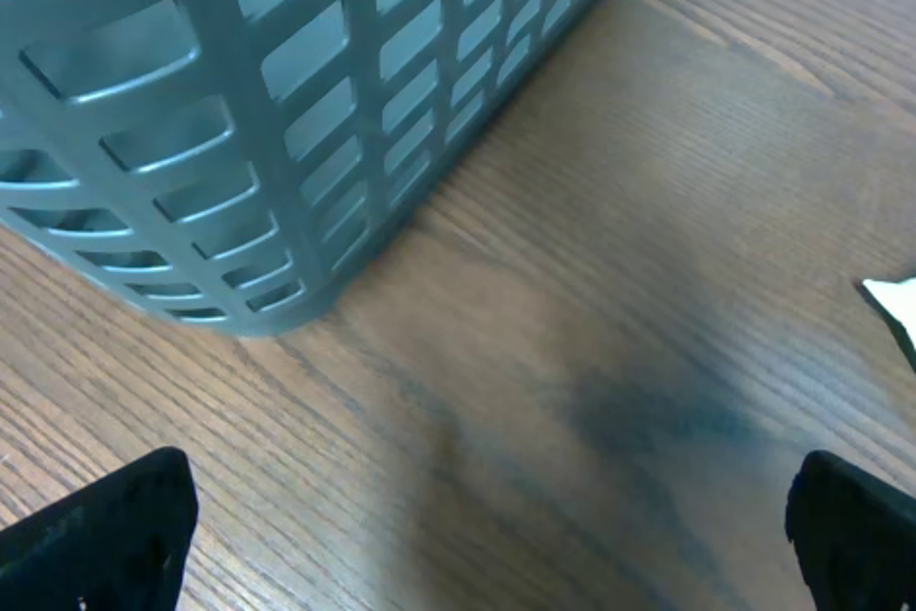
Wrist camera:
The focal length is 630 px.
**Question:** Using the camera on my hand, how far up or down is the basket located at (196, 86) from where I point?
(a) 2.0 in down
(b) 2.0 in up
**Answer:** b

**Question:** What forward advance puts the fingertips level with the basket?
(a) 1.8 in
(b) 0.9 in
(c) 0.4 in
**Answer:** a

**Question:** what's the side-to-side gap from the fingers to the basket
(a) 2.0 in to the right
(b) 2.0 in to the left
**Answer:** b

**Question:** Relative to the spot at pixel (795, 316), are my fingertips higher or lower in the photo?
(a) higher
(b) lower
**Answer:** b

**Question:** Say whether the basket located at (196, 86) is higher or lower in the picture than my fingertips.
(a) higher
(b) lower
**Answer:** a

